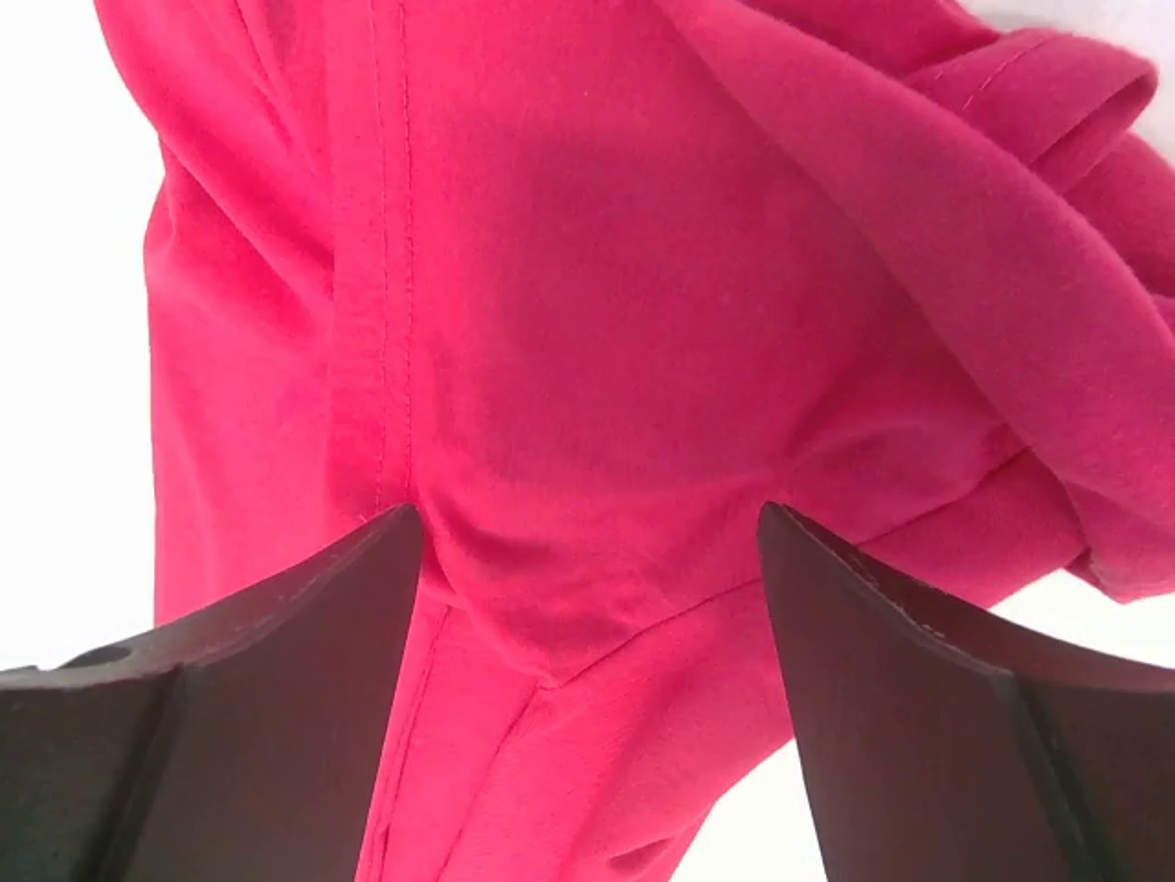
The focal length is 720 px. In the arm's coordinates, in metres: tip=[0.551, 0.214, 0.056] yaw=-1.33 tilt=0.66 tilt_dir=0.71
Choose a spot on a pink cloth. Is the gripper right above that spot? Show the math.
Pink cloth: at (584, 280)
Going straight down, the gripper lands at: (612, 502)
Error right in the image ≈ -0.008 m
Error up in the image ≈ 0.050 m
Image right, in the arm's axes = (cos(yaw), sin(yaw)) = (cos(-1.33), sin(-1.33)) = (0.238, -0.971)
Image up, in the arm's axes = (-sin(yaw), cos(yaw)) = (0.971, 0.238)
Move = error right * image right + error up * image up = -0.008 * (0.238, -0.971) + 0.050 * (0.971, 0.238) = (0.047, 0.020) m
Target = tip + move = (0.551, 0.214) + (0.047, 0.020) = (0.598, 0.234) m
Length of the move = sqrt(0.047^2 + 0.020^2) = 0.051 m
Lined up (within 0.02 m)? 0.051 >= 0.02, so no
